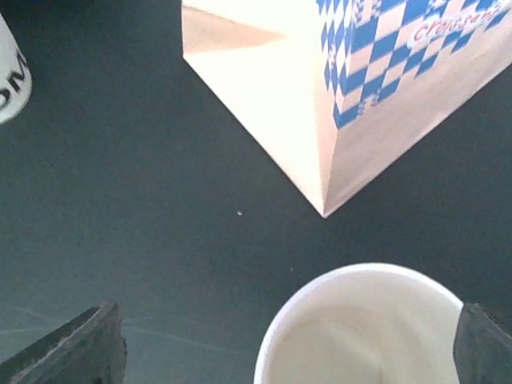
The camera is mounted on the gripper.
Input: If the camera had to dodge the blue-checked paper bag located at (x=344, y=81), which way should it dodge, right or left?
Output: Left.
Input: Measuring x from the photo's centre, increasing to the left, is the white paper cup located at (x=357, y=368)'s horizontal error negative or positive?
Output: Negative.
